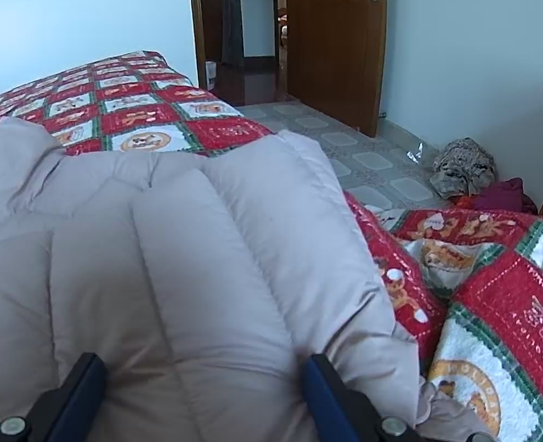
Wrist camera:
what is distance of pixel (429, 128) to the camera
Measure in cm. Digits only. 168.3
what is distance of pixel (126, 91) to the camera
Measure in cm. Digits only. 50.5
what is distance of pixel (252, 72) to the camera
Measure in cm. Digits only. 348.1
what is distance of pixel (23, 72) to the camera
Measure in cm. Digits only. 143.9
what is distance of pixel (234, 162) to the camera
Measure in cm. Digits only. 16.4
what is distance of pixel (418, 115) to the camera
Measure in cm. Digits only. 172.5
